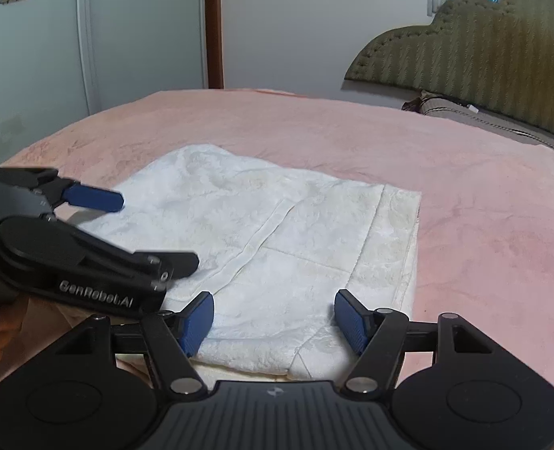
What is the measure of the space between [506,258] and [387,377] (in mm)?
266

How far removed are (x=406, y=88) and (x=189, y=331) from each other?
4.719 feet

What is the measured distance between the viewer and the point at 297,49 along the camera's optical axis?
52.61 inches

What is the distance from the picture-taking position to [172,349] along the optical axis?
0.232 ft

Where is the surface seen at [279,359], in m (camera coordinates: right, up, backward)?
(0.001, -0.056, -0.116)

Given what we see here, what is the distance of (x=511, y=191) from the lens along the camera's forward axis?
34.5 cm

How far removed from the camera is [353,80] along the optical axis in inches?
51.49

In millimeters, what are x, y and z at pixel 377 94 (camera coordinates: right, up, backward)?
(484, 631, -1293)

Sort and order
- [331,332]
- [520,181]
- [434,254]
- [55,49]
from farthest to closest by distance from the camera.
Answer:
[55,49] > [520,181] > [434,254] > [331,332]

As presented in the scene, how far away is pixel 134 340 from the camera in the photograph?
0.08m

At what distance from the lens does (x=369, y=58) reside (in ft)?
3.90

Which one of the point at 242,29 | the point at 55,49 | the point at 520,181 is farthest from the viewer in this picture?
the point at 242,29

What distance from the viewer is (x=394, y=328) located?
0.08 metres

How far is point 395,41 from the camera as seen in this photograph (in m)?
1.09

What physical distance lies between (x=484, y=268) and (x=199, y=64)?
1655mm

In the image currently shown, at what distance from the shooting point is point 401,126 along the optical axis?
1.825 feet

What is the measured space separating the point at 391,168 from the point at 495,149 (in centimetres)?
33.4

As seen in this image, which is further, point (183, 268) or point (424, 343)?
point (183, 268)

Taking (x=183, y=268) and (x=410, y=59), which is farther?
(x=410, y=59)

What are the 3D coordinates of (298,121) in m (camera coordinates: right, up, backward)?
(0.041, 0.198, -0.552)

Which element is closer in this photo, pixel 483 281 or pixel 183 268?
pixel 183 268

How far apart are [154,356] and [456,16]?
149.8 cm

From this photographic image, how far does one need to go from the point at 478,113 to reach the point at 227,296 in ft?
4.24
